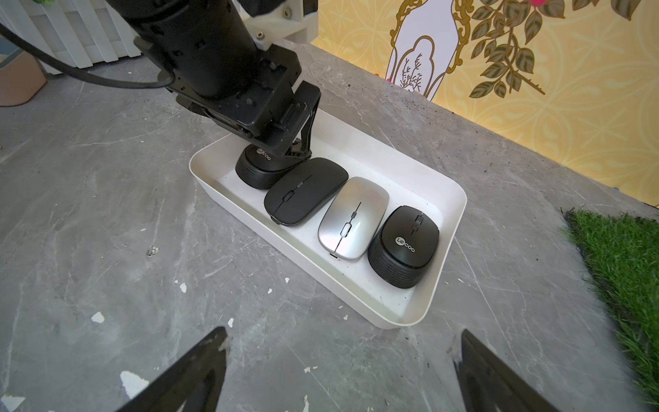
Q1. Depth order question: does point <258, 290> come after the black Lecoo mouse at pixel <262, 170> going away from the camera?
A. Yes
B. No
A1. B.

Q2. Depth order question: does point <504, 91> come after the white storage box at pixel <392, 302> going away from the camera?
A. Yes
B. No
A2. A.

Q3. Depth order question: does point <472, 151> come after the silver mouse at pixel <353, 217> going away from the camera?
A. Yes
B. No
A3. A.

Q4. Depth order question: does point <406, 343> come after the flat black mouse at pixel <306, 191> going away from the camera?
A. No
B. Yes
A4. A.

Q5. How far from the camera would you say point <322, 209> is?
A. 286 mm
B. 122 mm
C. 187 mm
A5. A.

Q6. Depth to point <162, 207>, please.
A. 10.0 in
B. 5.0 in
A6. A.

